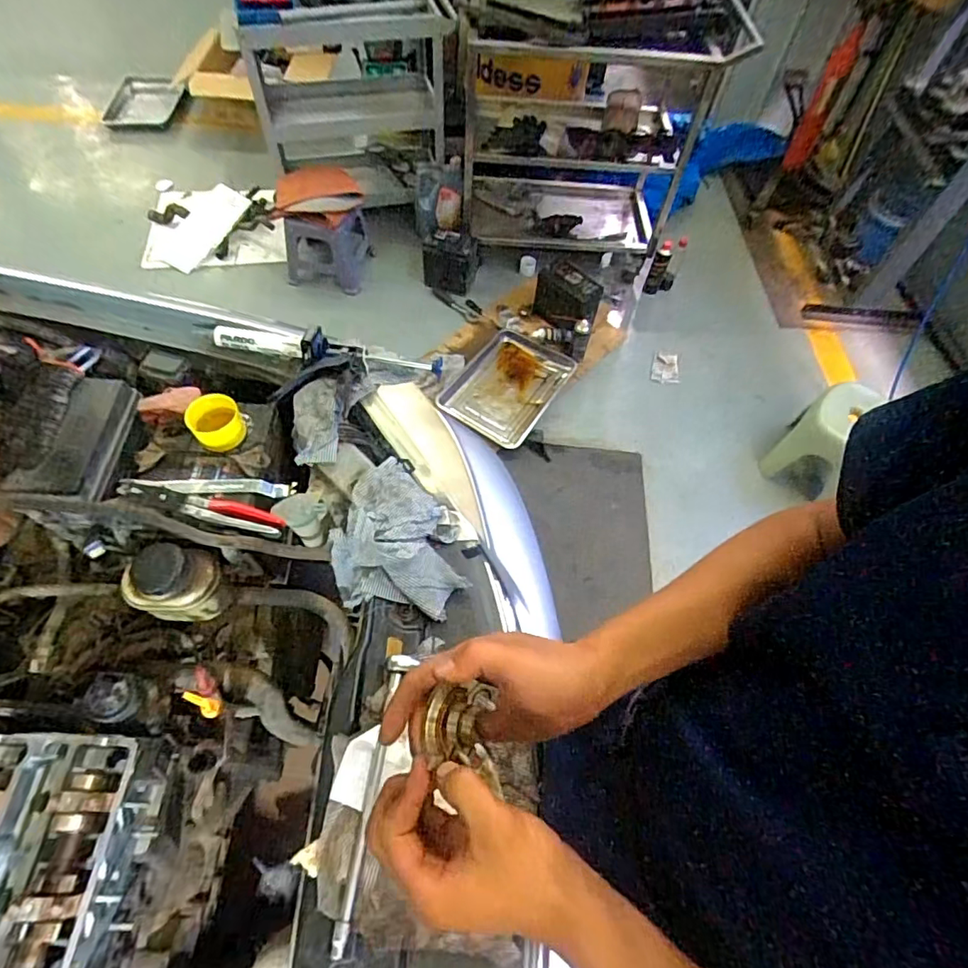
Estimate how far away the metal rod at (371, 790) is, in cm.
59.6
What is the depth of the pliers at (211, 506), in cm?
74.1
